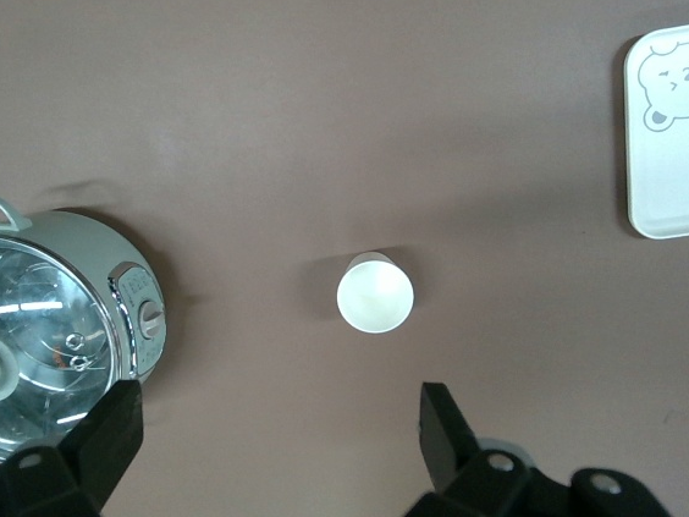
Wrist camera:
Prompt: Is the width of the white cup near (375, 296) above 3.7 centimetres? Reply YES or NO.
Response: YES

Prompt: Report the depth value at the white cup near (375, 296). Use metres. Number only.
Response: 0.479

